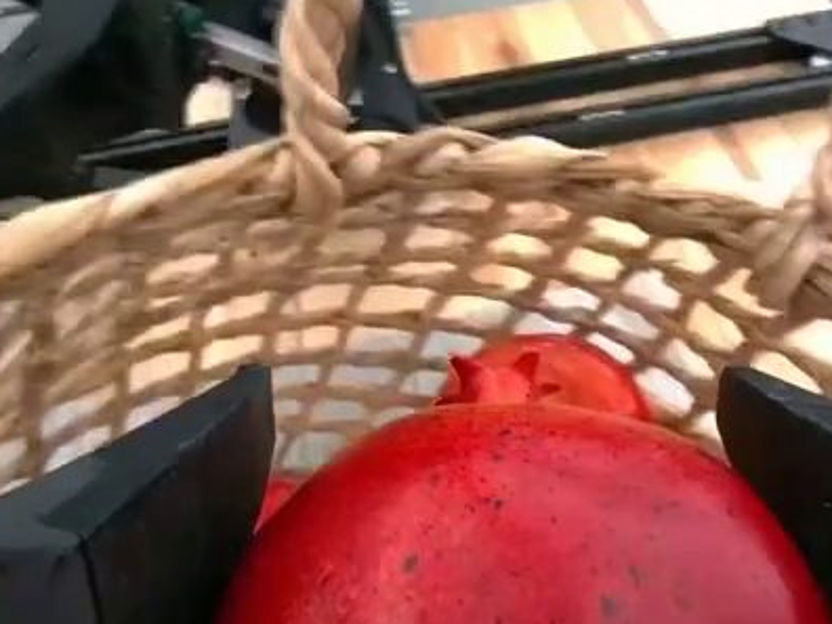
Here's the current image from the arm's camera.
**Question:** Straight-line distance, gripper fingertips to the big dark red fruit at pixel (520, 524)?
1) 0.023 m
2) 0.040 m
**Answer:** 2)

